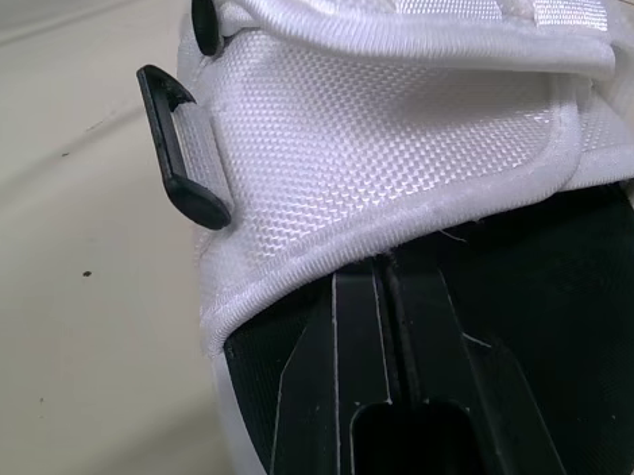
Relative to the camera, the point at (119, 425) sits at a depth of 110 millimetres.
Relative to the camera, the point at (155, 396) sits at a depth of 114 millimetres.
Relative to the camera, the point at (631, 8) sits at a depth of 238 millimetres.
